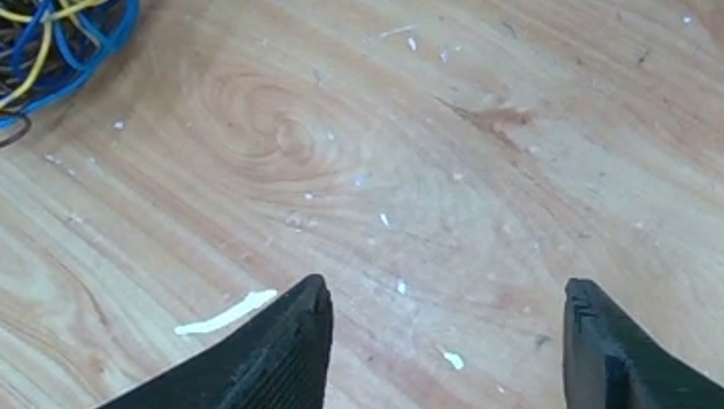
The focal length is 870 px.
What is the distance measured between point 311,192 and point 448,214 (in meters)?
0.04

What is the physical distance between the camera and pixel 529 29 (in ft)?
0.84

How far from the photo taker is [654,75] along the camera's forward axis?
0.797 ft

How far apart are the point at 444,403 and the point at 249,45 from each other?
12.8 cm

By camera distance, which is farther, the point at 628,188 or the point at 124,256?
the point at 124,256

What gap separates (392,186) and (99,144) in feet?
0.33

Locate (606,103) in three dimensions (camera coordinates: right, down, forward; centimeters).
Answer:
(7.2, -3.0, 24.6)

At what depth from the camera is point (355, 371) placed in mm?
256

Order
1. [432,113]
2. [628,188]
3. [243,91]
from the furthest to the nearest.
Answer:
[243,91] > [432,113] > [628,188]

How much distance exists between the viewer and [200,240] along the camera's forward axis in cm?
27.8

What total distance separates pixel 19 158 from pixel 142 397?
0.744 feet

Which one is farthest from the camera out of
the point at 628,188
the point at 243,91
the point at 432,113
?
the point at 243,91

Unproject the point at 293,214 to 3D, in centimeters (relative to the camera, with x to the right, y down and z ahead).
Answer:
(-2.0, 0.3, 27.0)

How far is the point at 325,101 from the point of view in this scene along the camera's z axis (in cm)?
27.3

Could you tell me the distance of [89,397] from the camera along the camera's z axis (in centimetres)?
28.1

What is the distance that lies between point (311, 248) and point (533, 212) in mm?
68

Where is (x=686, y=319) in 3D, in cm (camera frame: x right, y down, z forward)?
(9.0, 3.2, 23.0)

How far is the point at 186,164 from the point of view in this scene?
0.932ft

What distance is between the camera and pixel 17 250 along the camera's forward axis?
29.7cm

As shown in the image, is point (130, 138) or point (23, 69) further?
point (130, 138)

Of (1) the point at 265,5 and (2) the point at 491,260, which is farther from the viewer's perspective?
(1) the point at 265,5

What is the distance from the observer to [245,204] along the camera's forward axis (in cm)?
27.6

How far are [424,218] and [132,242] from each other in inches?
3.72
